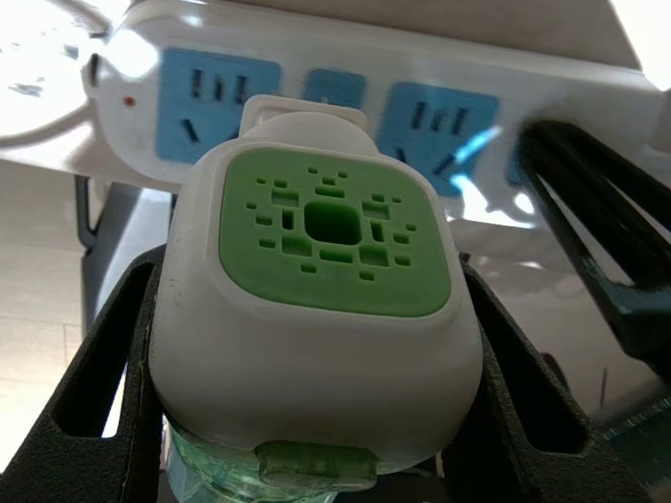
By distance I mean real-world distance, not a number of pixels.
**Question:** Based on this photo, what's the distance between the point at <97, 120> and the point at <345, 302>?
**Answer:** 6 inches

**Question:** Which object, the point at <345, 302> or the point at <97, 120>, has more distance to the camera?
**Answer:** The point at <97, 120>

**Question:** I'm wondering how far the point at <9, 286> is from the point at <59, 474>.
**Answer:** 48 inches

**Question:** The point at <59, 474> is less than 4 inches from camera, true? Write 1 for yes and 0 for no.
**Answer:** 1

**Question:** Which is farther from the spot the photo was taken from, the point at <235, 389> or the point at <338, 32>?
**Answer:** The point at <338, 32>

